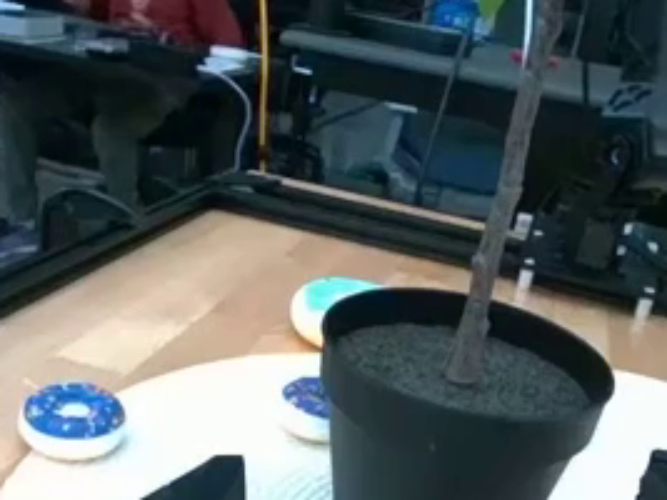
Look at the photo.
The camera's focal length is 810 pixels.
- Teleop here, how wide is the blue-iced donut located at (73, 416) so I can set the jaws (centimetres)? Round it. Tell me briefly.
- About 5 cm across.
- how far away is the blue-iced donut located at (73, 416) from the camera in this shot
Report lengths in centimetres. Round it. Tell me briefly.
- Somewhere near 39 cm.
